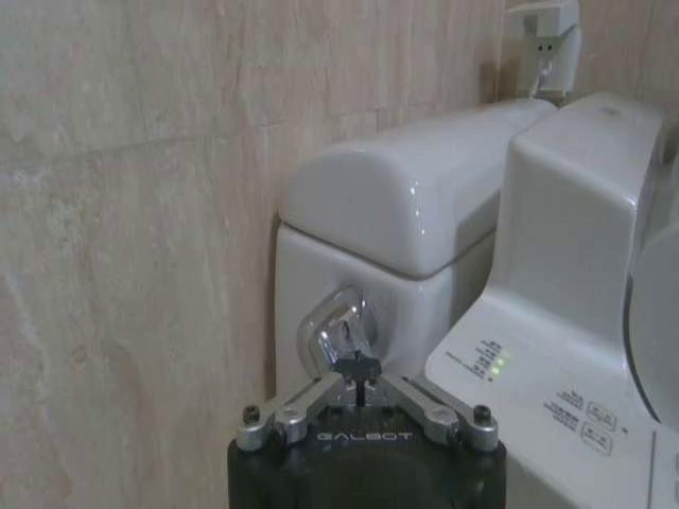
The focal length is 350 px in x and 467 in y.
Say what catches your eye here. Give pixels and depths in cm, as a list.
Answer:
- chrome flush lever (331, 326): 24.4 cm

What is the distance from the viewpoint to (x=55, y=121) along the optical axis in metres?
0.216

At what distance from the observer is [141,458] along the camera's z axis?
11.76 inches

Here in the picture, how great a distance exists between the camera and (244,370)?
0.367 metres

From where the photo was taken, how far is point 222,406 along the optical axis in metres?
0.353

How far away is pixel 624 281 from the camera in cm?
18.1

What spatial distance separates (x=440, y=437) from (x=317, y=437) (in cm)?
4.2

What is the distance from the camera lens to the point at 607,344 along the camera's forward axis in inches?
7.47

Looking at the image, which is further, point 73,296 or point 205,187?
point 205,187

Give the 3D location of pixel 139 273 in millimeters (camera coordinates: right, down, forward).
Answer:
(-160, 7, 270)

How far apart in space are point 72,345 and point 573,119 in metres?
0.397

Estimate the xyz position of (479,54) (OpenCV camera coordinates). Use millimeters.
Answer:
(274, -312, 687)

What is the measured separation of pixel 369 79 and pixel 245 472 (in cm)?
40.8

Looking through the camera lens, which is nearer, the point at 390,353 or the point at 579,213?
the point at 579,213

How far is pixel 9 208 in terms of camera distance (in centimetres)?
20.7

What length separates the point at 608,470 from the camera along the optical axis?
0.147 meters

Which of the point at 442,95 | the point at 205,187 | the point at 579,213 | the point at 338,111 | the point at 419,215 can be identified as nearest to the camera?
the point at 579,213

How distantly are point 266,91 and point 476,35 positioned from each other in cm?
51.3
